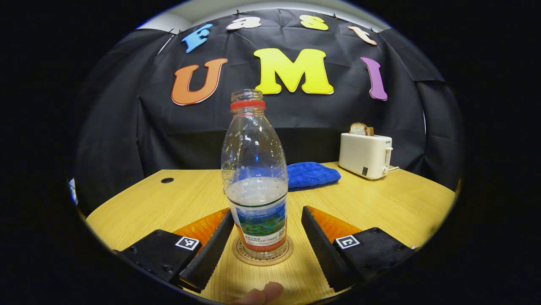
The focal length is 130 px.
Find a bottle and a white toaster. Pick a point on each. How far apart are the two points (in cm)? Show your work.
Bottle: at (254, 167), depth ≈ 10.1 cm
White toaster: at (365, 149), depth ≈ 34.6 cm
Offset in the image plane ≈ 31.3 cm
Depth offset = 34.6 - 10.1 = 24.5 cm
Total distance = √(offset in the image plane² + depth offset²) = √(31.3² + 24.5²) = 39.7 cm
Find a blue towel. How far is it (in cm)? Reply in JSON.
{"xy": [310, 175], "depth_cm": 35.5}
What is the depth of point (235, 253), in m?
0.13
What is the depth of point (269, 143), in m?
0.10
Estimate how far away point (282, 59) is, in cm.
44.5
